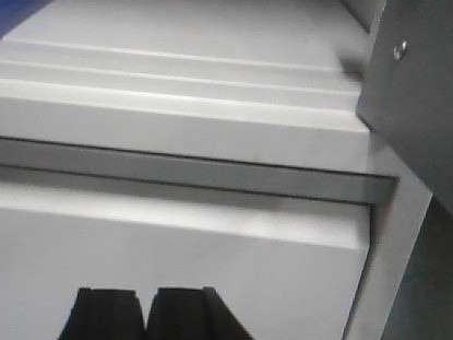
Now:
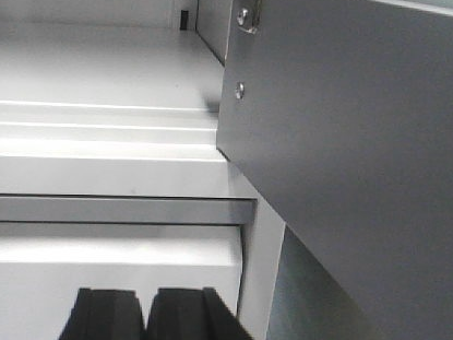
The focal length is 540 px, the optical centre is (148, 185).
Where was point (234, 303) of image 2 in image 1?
[351, 292]
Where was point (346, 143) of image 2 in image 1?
out of view
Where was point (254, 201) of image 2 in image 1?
[395, 180]
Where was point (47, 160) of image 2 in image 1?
[166, 117]
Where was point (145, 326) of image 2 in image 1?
on the gripper
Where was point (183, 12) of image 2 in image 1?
out of view
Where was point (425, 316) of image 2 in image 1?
out of view
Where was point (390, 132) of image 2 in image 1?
out of view
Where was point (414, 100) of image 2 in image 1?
out of view
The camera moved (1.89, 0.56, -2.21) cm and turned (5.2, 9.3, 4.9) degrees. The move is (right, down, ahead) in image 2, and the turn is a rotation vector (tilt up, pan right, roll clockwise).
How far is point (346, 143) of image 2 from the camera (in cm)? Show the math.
Same point in image 1: out of view, so can't triangulate
Estimated depth ~ 20.0 cm
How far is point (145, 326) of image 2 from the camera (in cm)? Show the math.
Same point in image 1: it moves with the camera, so can't triangulate
Estimated depth ~ 10.2 cm
